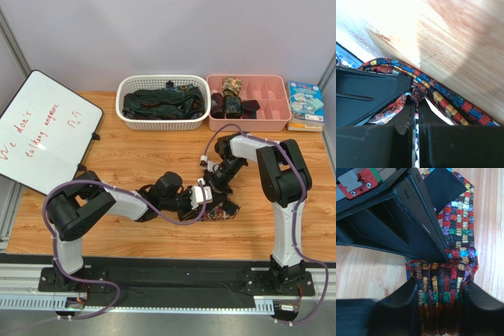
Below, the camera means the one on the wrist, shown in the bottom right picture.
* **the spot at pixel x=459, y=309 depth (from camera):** 10.8 centimeters
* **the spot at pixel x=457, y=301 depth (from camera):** 10.9 centimeters
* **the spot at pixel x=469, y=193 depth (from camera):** 15.2 centimeters
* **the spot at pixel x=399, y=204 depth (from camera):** 8.6 centimeters
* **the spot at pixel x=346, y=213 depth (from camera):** 9.4 centimeters
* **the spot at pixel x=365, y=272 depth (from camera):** 17.1 centimeters
